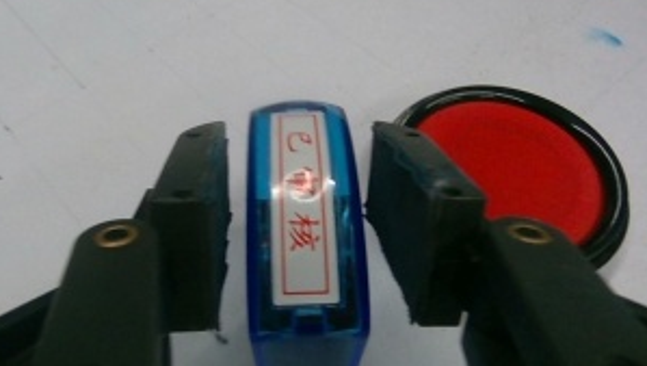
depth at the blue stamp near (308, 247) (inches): 3
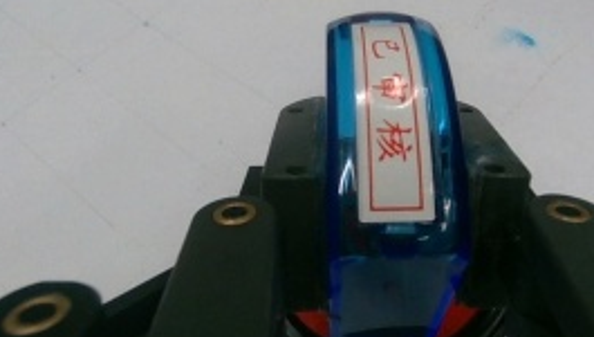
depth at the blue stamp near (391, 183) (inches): 3
